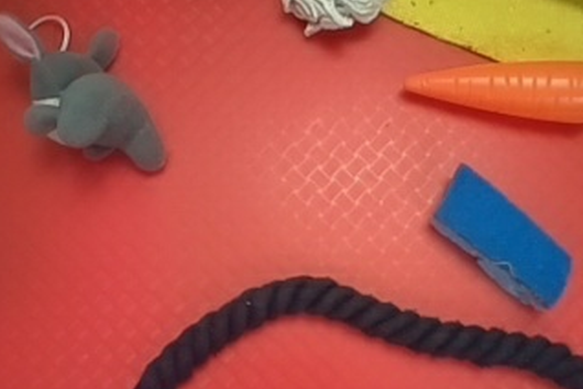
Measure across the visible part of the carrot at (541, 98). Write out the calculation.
Physical size ≈ 2.6 cm
Edge pixels: (541, 63), (541, 118)
Apparent size = 118 - 63 = 55 px
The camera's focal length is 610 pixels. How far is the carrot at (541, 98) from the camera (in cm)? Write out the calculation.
Depth = focal length * physical size / apparent size = 610 * 2.6 / 55 = 28.8 cm
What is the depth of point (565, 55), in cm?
30.2
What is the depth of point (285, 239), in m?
0.29
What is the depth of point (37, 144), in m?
0.29
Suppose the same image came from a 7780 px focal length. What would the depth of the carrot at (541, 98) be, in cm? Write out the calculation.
Depth = focal length * physical size / apparent size = 7780 * 2.6 / 55 = 367.8 cm
